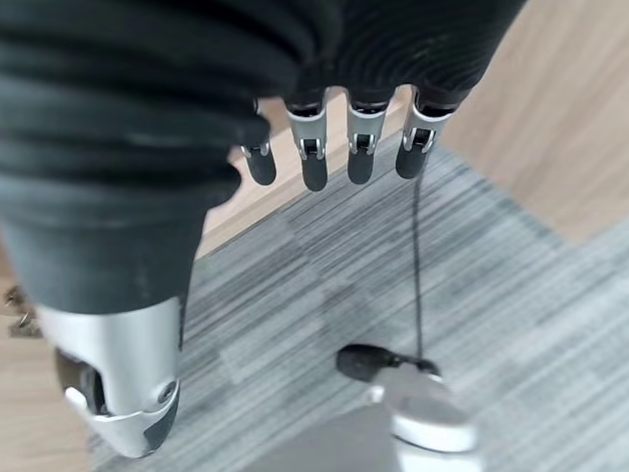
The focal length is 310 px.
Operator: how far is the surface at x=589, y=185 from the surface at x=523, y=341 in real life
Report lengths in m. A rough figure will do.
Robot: 0.28 m
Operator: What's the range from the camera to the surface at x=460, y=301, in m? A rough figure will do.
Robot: 0.60 m
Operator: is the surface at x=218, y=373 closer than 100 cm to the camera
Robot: Yes
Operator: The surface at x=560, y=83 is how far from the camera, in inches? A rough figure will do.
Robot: 16 in
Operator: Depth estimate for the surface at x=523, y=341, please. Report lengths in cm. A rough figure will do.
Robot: 56 cm
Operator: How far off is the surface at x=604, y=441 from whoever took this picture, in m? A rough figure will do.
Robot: 0.49 m
